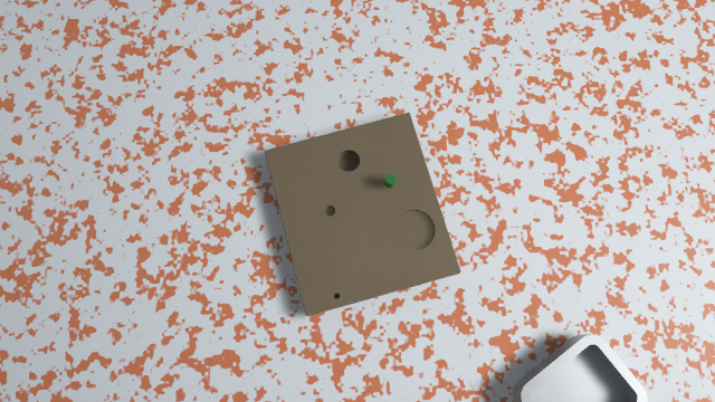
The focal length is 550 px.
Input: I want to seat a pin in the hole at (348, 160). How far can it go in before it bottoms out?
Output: around 11 mm
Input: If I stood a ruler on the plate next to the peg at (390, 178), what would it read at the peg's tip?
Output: around 13 mm
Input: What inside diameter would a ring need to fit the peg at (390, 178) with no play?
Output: around 8 mm
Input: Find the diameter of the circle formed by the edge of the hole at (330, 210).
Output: around 8 mm
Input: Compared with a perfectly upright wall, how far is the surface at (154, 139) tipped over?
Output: around 90 degrees
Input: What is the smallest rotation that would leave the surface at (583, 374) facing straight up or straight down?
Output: around 0 degrees
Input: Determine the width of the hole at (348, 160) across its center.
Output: around 18 mm
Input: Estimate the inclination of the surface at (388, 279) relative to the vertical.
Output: around 90 degrees
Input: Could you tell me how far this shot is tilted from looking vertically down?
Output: around 14 degrees
